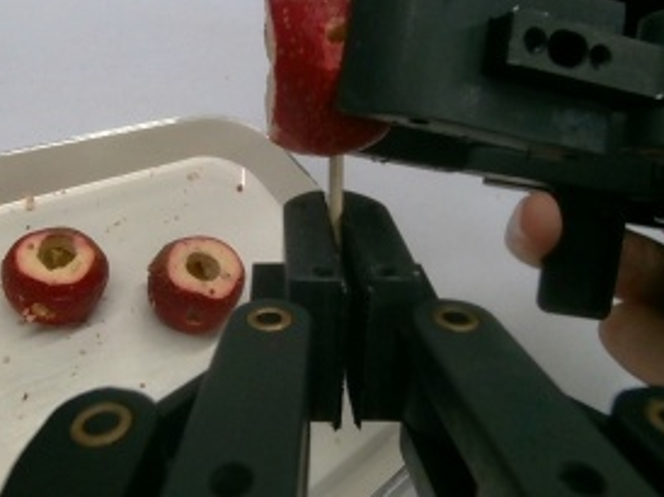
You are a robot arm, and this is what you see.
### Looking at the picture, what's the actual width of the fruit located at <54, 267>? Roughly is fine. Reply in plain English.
29 millimeters

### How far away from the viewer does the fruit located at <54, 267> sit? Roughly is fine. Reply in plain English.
Around 156 millimeters.

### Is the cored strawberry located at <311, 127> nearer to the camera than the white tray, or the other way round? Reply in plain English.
the cored strawberry

